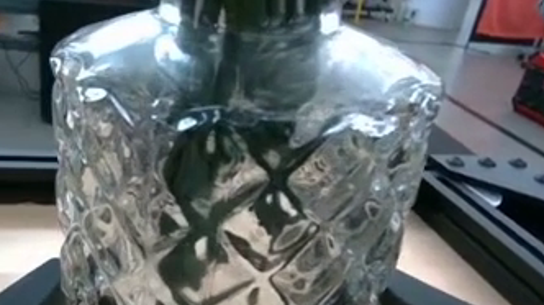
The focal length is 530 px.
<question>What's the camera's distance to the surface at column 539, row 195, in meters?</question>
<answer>around 0.293 meters</answer>
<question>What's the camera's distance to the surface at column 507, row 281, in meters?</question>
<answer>around 0.245 meters</answer>
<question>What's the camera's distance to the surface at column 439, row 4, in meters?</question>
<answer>around 5.777 meters</answer>
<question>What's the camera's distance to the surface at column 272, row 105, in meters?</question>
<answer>around 0.069 meters</answer>
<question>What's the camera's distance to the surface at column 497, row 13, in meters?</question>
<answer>around 5.312 meters</answer>
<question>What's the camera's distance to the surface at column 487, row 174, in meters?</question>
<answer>around 0.306 meters</answer>
